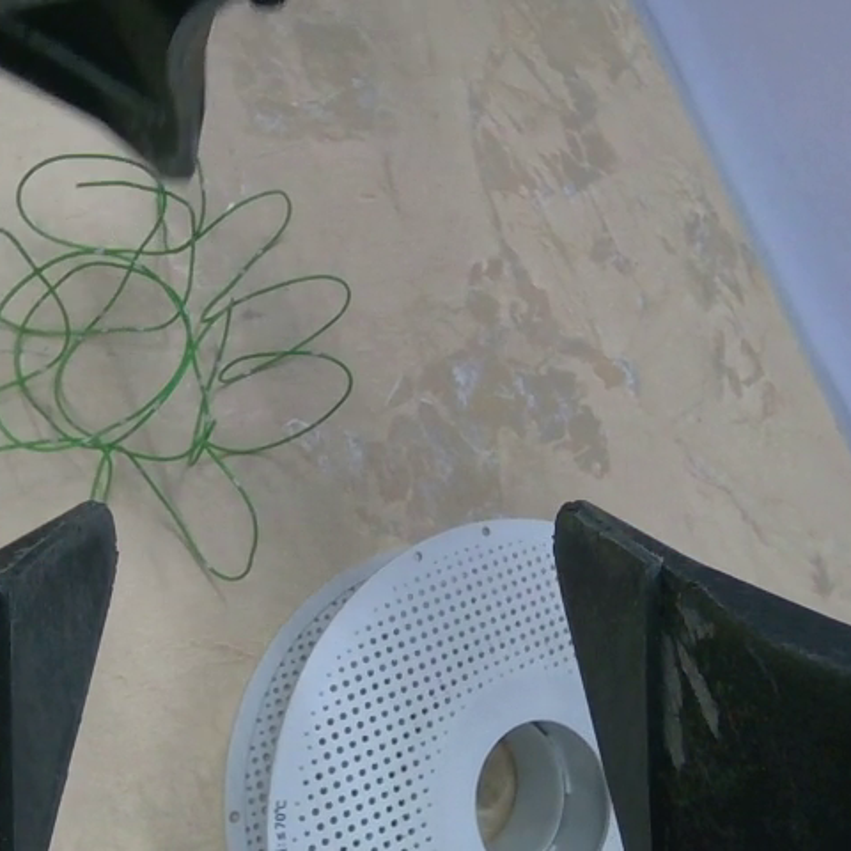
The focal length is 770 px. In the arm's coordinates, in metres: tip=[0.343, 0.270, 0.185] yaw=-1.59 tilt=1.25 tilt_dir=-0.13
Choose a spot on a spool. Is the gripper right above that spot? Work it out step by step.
Spool: pixel (413, 743)
Going straight down, the gripper lands at: (193, 613)
Error right in the image ~ 0.066 m
Error up in the image ~ -0.046 m
Image right, in the arm's axes = (cos(yaw), sin(yaw)) = (cos(-1.59), sin(-1.59)) = (-0.019, -1.000)
Image up, in the arm's axes = (-sin(yaw), cos(yaw)) = (1.000, -0.019)
Move = error right * image right + error up * image up = 0.066 * (-0.019, -1.000) + (-0.046) * (1.000, -0.019) = (-0.047, -0.065) m
Goal = tip + move = (0.343, 0.270) + (-0.047, -0.065) = (0.296, 0.205) m
Distance to move = sqrt((-0.047)**2 + (-0.065)**2) = 0.080 m
Lined up (within 0.02 m)? 0.080 >= 0.02, so no
